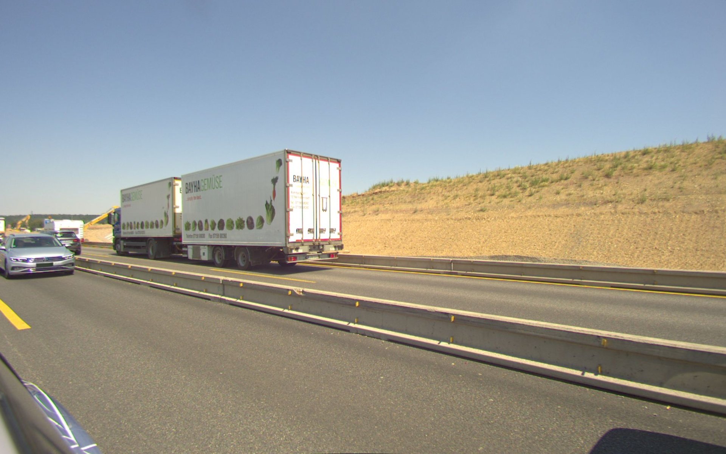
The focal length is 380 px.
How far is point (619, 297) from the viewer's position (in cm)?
782

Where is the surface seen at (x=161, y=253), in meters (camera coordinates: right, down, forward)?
(-9.96, 1.38, 19.16)

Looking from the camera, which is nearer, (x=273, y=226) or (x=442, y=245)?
(x=273, y=226)

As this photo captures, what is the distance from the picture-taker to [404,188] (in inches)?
2751

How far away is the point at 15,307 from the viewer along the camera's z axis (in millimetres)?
7687

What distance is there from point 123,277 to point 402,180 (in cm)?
6315

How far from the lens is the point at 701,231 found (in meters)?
26.9

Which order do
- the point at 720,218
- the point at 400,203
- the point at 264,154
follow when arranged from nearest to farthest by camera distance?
the point at 264,154 < the point at 720,218 < the point at 400,203

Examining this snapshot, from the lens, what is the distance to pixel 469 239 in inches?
1483

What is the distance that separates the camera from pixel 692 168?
1455 inches

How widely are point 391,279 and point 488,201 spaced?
39.5 meters

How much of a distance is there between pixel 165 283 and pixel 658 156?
49841 mm

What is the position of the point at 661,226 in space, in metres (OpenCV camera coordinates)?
(23.25, 0.07, 28.81)

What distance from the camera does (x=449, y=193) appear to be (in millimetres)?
54269

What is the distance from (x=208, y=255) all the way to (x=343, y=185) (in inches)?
268

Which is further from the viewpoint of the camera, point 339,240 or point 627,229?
point 627,229

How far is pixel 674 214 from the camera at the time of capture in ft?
97.1

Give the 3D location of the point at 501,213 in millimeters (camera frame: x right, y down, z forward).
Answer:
(15110, -1234, 39522)

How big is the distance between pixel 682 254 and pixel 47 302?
3367 cm

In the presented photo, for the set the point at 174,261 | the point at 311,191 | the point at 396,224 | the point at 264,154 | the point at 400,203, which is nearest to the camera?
the point at 311,191

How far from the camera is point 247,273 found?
13521 millimetres

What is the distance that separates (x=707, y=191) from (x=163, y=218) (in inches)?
1706

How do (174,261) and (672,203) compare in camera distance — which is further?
(672,203)
